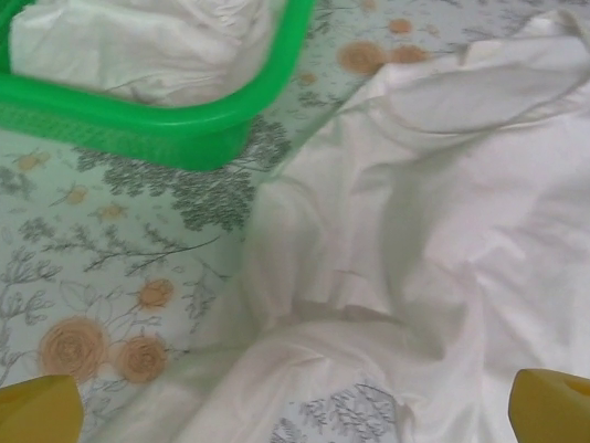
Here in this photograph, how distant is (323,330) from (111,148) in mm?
184

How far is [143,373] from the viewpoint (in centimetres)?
23.9

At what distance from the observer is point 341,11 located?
0.389 m

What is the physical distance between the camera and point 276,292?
0.266 metres

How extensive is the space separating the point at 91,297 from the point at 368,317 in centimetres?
17.0

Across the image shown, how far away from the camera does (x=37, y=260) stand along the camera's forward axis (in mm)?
267

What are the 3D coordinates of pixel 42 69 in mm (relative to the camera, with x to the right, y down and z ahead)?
(-191, -115, 321)

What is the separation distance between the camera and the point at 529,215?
0.301 metres

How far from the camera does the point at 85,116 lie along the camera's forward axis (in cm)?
20.8

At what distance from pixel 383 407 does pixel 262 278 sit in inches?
4.04

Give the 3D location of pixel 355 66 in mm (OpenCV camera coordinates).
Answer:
(49, -127, 358)

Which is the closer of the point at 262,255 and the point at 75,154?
the point at 262,255

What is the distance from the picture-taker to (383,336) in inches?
10.08

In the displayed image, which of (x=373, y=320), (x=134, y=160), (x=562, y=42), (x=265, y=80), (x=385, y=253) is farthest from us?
(x=562, y=42)

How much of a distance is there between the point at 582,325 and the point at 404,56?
242 mm

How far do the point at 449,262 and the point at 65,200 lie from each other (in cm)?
25.9

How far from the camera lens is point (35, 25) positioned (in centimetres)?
33.0

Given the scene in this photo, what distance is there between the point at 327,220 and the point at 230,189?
0.070 m

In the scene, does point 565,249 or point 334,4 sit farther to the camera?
point 334,4

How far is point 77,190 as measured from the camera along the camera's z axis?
0.292 meters

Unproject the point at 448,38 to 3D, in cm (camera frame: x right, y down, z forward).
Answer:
(13.3, -15.9, 38.0)

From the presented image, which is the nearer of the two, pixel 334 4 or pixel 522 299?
pixel 522 299

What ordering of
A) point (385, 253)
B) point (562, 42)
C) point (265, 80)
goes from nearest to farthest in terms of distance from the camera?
point (265, 80) → point (385, 253) → point (562, 42)
